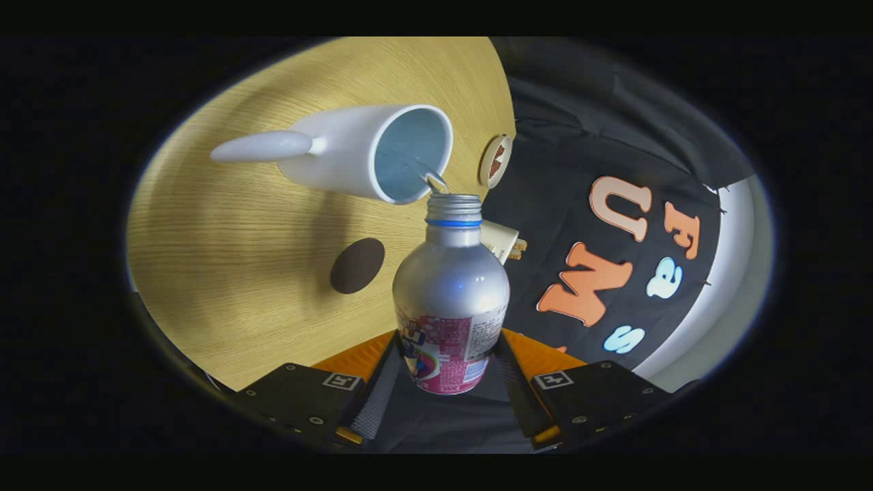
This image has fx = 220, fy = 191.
<question>Please work out how wide the bottle is. Tell me briefly.</question>
<answer>The bottle: about 0.062 m.</answer>
<question>How far into the scene is the dark round coaster, counting from the camera? Answer in a sentence.</question>
<answer>That's 0.273 m.</answer>
<question>Camera distance of the white cup? Tell me briefly.</question>
<answer>Roughly 0.100 m from the viewpoint.</answer>
